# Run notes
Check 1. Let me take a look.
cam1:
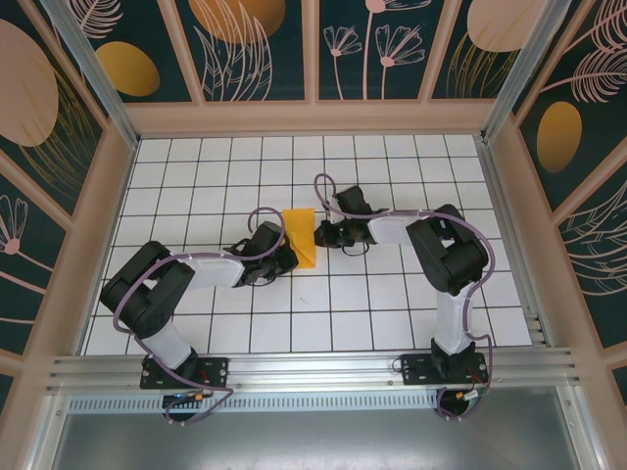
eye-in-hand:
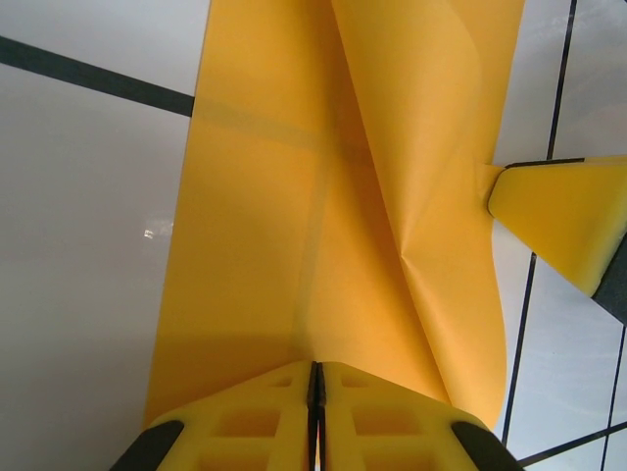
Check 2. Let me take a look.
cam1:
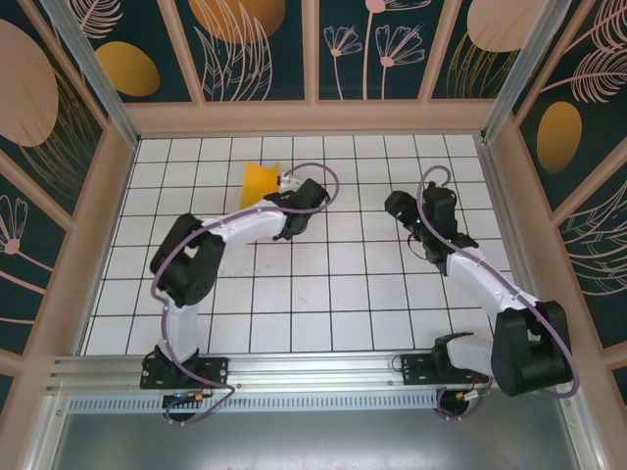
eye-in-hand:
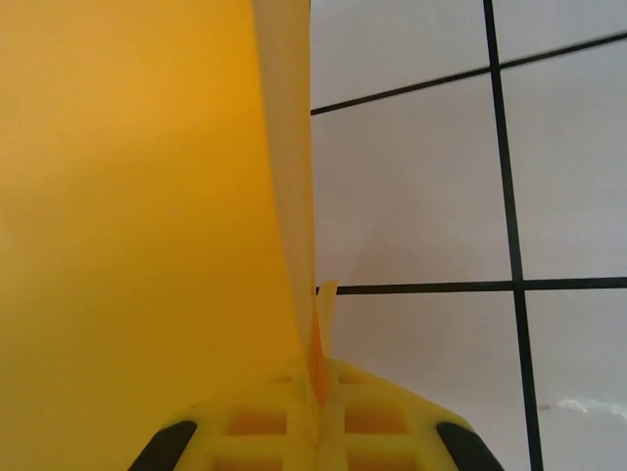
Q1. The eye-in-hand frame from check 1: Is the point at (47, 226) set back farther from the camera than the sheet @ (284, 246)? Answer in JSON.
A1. {"answer": false}

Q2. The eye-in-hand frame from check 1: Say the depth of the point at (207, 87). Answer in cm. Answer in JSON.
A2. {"answer_cm": 7.6}

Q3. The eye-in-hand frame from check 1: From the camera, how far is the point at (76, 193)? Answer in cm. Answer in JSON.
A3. {"answer_cm": 6.6}

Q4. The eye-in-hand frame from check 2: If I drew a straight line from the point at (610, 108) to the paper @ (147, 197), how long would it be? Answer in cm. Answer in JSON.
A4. {"answer_cm": 17.4}

